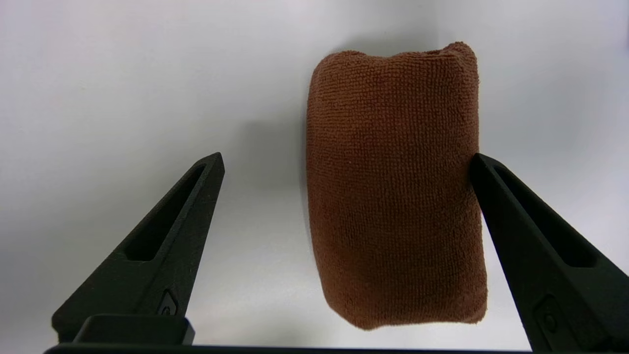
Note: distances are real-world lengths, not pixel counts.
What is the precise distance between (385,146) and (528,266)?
0.06 meters

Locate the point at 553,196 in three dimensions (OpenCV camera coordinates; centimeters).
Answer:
(15.2, 1.2, 20.3)

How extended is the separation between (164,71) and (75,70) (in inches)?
1.50

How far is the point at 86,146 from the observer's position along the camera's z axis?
15.1cm

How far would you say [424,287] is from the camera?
0.13m

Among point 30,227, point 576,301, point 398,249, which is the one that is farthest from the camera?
point 30,227

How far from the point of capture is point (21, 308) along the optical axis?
0.16m

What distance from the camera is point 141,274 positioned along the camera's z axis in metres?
0.07

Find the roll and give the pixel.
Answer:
(395, 187)

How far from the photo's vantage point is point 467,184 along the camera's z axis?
128mm

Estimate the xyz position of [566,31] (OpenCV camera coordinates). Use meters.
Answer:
(0.141, -0.084, 0.179)

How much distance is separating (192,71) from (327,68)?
66 millimetres

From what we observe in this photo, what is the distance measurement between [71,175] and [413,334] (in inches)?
8.55

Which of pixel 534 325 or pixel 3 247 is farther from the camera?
pixel 3 247

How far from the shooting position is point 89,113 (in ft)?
0.49

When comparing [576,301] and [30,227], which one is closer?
[576,301]

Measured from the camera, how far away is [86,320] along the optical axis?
0.06 metres

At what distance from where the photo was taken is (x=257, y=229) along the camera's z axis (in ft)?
0.57
